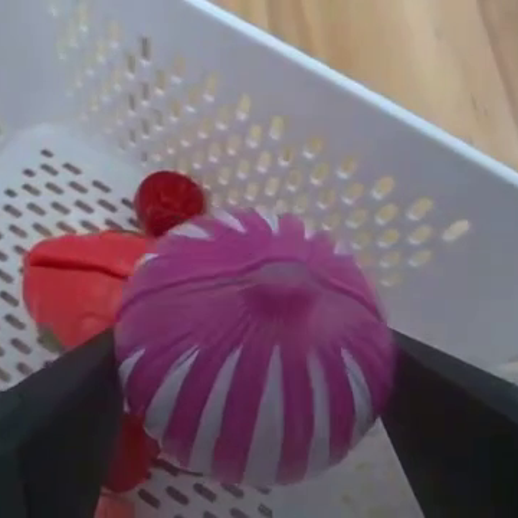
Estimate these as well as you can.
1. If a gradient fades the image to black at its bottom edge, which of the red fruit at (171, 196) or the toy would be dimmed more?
the toy
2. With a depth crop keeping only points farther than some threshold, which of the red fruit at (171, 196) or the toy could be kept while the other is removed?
the red fruit
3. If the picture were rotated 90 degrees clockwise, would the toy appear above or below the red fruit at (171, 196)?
below
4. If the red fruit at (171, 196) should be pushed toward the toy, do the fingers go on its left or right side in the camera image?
left
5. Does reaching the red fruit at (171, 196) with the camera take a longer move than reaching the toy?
yes
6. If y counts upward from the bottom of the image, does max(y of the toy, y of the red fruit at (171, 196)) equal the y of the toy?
no
